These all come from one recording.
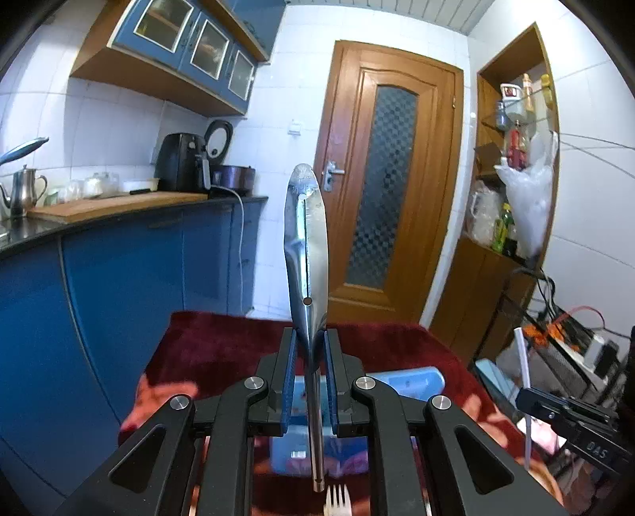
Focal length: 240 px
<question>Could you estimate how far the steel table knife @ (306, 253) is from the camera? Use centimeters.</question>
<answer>12.4 cm</answer>
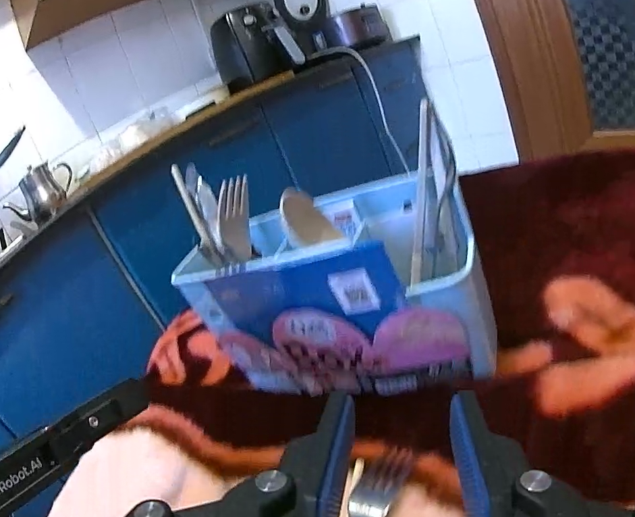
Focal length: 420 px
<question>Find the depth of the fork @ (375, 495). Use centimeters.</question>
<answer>17.9 cm</answer>
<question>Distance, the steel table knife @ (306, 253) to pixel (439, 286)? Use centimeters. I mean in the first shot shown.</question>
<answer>154.2 cm</answer>
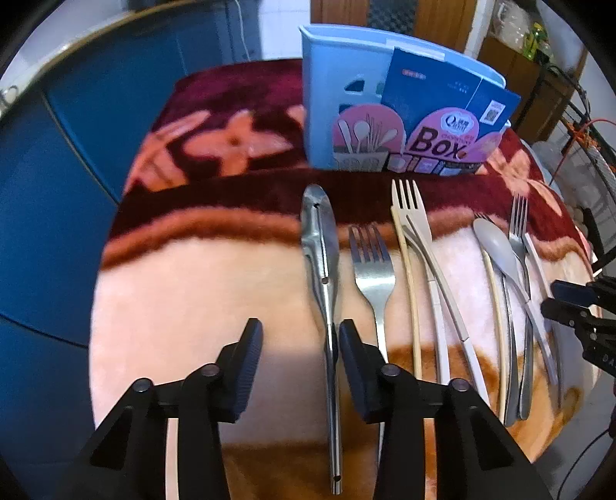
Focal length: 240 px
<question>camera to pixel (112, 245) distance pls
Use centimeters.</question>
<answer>15.0 cm</answer>
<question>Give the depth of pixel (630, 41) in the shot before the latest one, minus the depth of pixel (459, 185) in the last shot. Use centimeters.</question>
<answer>69.0 cm</answer>
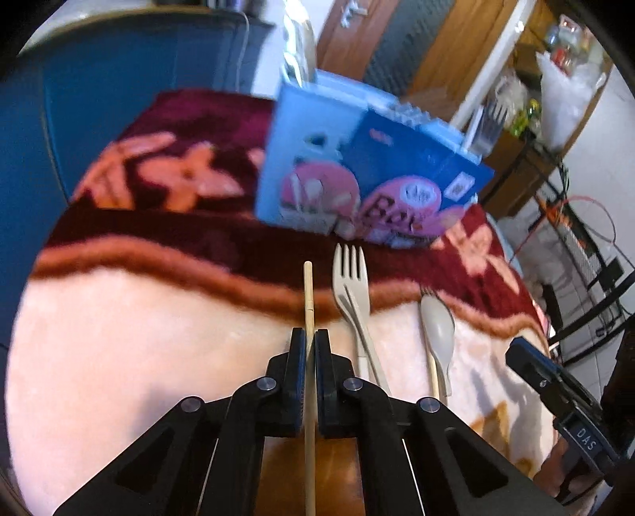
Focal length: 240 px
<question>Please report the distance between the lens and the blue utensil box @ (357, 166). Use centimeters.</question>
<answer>13.8 cm</answer>
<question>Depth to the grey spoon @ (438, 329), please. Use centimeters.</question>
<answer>15.8 cm</answer>
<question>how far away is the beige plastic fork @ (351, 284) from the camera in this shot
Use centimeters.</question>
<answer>16.4 cm</answer>
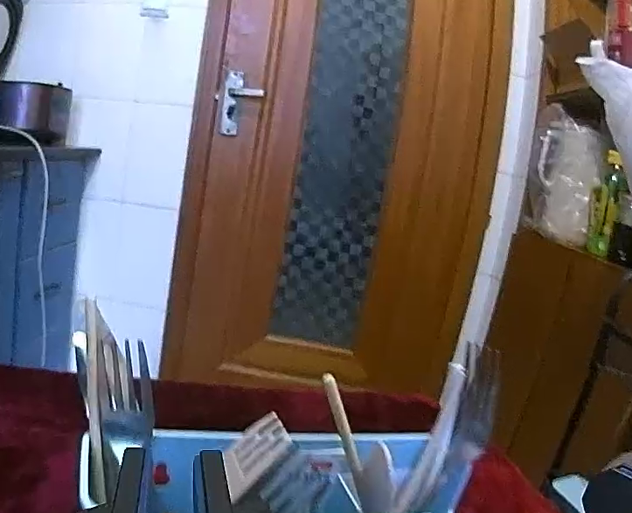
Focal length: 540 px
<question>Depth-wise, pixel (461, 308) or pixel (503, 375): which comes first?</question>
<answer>pixel (503, 375)</answer>
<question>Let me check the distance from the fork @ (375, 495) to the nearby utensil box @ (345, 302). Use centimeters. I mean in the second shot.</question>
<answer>9.9 cm</answer>
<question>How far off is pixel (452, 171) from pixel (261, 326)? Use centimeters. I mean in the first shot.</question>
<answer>140.1 cm</answer>
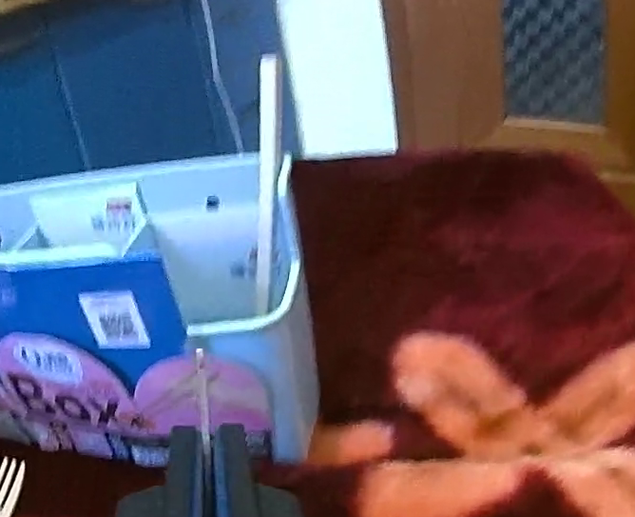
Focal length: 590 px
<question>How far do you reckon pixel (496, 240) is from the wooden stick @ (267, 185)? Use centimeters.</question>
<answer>19.1 cm</answer>
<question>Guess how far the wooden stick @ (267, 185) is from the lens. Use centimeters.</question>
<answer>21.8 cm</answer>
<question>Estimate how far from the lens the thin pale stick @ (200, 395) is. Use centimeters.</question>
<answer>20.5 cm</answer>
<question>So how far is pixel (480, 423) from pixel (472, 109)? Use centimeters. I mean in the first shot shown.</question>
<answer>164.8 cm</answer>
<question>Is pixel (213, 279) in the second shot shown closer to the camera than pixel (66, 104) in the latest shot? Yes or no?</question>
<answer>yes</answer>
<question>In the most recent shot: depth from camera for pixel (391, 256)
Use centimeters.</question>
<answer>35.5 cm</answer>
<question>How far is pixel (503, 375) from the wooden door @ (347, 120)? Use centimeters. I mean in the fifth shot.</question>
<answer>77.2 cm</answer>
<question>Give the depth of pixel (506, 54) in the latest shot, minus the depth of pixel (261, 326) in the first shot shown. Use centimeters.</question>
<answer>80.4 cm</answer>
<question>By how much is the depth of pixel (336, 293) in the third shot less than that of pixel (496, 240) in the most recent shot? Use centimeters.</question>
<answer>22.3 cm</answer>
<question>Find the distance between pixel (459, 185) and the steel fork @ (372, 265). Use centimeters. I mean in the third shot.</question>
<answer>13.0 cm</answer>
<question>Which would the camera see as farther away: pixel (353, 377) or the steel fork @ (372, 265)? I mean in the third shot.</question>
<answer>the steel fork @ (372, 265)</answer>
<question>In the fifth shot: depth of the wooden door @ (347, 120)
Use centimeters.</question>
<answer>145.1 cm</answer>
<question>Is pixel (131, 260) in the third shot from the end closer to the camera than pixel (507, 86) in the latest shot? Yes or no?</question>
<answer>yes</answer>
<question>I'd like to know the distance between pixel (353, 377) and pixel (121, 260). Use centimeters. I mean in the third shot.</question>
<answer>17.7 cm</answer>
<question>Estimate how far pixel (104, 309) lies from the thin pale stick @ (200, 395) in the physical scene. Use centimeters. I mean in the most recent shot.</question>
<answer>4.8 cm</answer>
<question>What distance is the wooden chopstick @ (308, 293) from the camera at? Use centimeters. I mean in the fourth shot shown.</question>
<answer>13.9 cm</answer>
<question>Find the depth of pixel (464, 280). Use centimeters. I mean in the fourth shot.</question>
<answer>21.8 cm</answer>
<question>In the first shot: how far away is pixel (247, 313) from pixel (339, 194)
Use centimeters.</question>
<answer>97.7 cm</answer>
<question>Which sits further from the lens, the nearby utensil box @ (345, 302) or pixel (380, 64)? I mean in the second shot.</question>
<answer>pixel (380, 64)</answer>
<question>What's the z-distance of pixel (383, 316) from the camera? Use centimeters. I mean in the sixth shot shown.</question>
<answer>30.5 cm</answer>
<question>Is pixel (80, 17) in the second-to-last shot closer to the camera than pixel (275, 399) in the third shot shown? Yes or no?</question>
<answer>no</answer>
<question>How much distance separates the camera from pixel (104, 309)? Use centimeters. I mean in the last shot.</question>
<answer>18.5 cm</answer>
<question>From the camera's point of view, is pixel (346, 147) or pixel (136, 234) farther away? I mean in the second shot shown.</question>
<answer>pixel (346, 147)</answer>
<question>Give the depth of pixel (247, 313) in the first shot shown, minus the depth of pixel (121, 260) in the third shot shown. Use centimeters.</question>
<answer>147.2 cm</answer>
